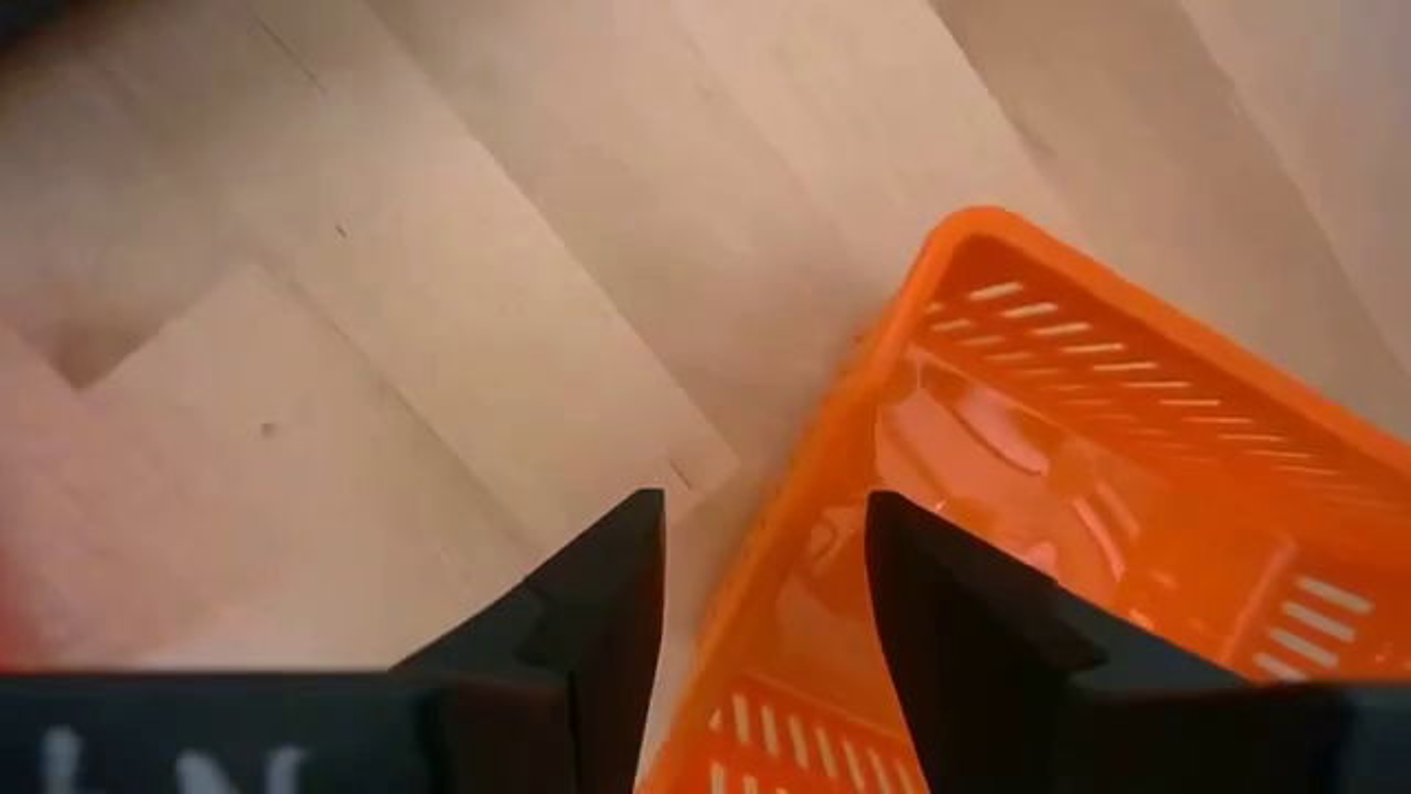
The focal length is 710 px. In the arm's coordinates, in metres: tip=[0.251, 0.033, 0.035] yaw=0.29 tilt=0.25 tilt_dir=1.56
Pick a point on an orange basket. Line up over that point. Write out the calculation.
Orange basket: pixel (1061, 415)
Where the gripper would land: (733, 454)
Gap right in the picture ≈ 0.074 m
Gap up in the picture ≈ 0.009 m
Picture right, in the arm's axes = (cos(yaw), sin(yaw)) = (cos(0.29), sin(0.29)) = (0.958, 0.286)
Picture up, in the arm's axes = (-sin(yaw), cos(yaw)) = (-0.286, 0.958)
Move = gap right · picture right + gap up · picture up = 0.074 · (0.958, 0.286) + 0.009 · (-0.286, 0.958) = (0.068, 0.030) m
Target = tip + move = (0.251, 0.033) + (0.068, 0.030) = (0.319, 0.063) m
Length of the move = √(0.068² + 0.030²) = 0.074 m
Lined up to begin with (within 0.02 m)? 0.074 ≥ 0.02, so no
